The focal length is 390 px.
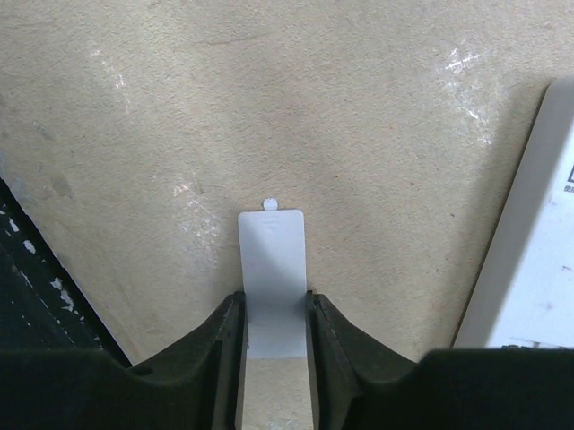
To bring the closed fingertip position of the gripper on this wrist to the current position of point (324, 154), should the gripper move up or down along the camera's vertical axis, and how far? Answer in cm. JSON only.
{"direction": "up", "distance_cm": 4.9}

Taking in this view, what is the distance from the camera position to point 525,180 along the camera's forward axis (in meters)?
0.131

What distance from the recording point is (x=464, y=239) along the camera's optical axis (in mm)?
146

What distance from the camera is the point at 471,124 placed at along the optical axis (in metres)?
0.135

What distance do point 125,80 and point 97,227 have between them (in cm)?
5.5

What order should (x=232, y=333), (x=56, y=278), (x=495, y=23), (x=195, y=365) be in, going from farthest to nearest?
(x=56, y=278) → (x=495, y=23) → (x=232, y=333) → (x=195, y=365)

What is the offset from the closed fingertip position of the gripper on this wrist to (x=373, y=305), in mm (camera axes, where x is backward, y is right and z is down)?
(-6, 38, 8)

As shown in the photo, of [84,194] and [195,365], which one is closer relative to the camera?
[195,365]

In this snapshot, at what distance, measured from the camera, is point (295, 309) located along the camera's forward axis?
14.6 centimetres

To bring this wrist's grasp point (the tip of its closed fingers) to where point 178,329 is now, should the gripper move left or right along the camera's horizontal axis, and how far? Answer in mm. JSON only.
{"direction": "left", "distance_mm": 40}

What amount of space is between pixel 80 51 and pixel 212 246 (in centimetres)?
8.0

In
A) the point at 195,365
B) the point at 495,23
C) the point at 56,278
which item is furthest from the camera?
the point at 56,278

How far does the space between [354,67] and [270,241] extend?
6.7cm

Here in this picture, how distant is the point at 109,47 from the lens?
0.419ft

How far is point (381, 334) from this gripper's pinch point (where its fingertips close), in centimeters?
4.7

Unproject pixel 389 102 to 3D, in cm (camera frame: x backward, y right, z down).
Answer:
(-13.3, 3.5, -3.8)

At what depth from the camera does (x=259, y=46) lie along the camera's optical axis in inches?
5.04

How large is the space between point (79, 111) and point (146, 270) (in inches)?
2.43

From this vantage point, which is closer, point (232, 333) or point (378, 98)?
point (232, 333)

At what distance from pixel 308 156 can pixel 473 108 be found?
59 millimetres

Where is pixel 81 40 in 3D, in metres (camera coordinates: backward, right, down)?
(-0.127, -0.068, -0.057)

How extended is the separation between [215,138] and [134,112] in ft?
0.096

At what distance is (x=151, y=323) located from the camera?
0.510 ft

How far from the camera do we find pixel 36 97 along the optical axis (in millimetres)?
132

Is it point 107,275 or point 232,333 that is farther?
point 107,275

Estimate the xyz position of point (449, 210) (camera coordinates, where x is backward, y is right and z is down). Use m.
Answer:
(-0.143, 0.060, -0.001)

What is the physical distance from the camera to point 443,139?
0.136m
